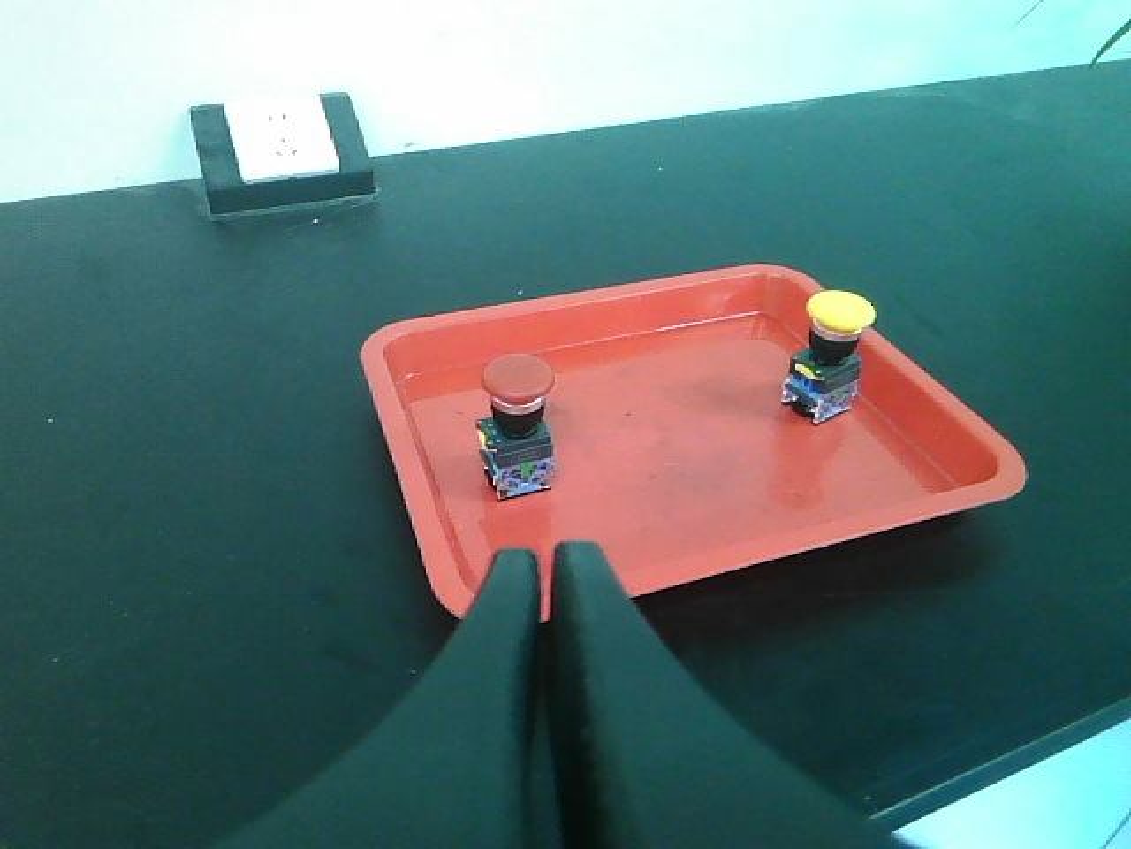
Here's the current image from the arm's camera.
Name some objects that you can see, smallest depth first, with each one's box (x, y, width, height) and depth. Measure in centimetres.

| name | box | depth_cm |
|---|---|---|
| red push button | [482, 354, 73, 55] | 45.4 |
| yellow push button | [806, 290, 71, 44] | 51.8 |
| red plastic tray | [361, 265, 664, 352] | 52.5 |
| black block | [191, 92, 185, 126] | 76.9 |
| white electrical outlet | [224, 96, 115, 86] | 79.5 |

